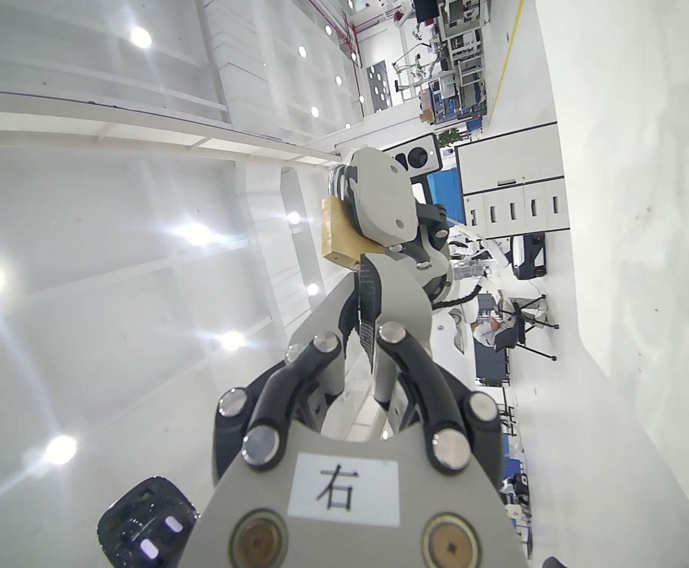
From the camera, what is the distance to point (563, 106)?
36.9 centimetres

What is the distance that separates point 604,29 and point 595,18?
0.02 metres

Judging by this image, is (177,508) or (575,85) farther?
(177,508)

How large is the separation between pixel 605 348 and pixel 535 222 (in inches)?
60.01

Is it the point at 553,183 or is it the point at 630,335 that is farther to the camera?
the point at 553,183

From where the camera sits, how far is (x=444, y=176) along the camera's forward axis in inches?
74.15

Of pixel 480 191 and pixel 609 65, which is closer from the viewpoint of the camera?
pixel 609 65

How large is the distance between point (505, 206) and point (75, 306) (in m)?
3.84

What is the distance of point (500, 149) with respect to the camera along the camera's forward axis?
1.66m

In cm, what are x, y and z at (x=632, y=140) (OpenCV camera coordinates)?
(27.2, -12.3, 22.9)

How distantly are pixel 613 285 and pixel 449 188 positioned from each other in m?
1.72

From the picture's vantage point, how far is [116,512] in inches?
16.41

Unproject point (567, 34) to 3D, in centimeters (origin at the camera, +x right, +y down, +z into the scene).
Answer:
(27.8, -30.0, 30.0)

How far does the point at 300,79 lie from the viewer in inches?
198.08

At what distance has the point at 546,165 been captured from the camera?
1564 millimetres

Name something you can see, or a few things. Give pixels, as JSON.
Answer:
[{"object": "padlock", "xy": [337, 231]}]

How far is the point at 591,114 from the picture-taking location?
0.30 m

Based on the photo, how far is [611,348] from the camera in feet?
1.14
